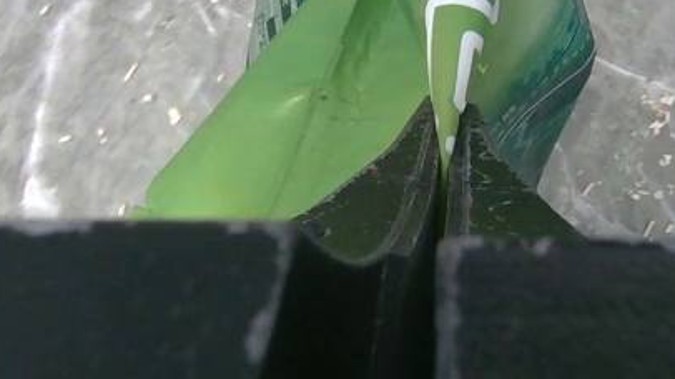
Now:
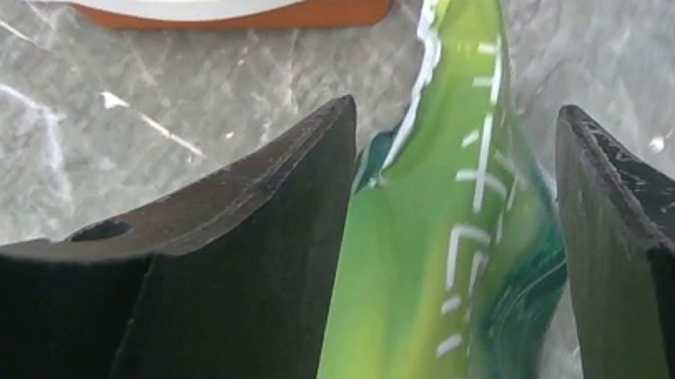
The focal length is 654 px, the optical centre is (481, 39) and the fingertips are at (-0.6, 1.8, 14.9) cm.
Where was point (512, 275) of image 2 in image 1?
[518, 85]
